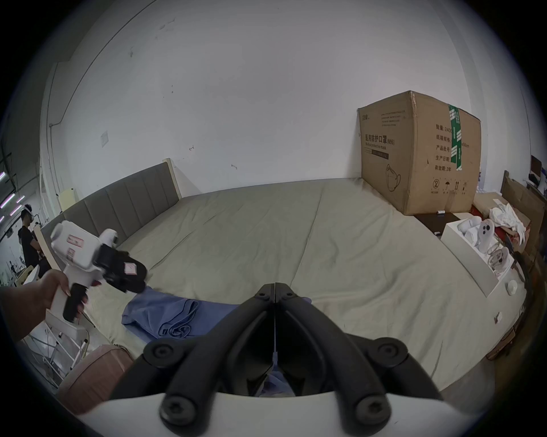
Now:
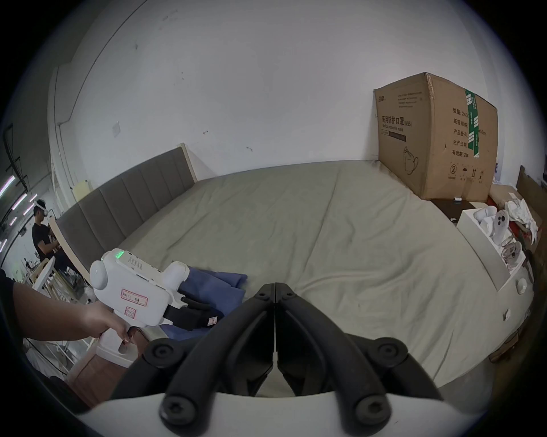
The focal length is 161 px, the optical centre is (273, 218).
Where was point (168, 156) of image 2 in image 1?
[153, 171]
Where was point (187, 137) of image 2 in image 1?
[172, 152]
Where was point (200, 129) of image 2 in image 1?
[186, 145]
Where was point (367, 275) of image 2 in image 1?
[351, 294]
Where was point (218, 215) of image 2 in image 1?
[201, 235]
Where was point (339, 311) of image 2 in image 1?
hidden
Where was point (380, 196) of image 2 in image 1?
[363, 214]
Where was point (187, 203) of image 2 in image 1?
[171, 221]
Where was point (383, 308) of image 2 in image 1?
[369, 326]
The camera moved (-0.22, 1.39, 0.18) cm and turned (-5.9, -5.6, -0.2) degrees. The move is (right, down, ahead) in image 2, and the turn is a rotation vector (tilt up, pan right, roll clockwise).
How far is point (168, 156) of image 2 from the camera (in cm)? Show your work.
Match in image 1: (153, 171)
Lens distortion: too large to triangulate
Depth by eye ≈ 102.2 cm
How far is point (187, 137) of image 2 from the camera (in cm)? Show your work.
Match in image 1: (172, 152)
Lens distortion: too large to triangulate
Depth by eye ≈ 115.2 cm
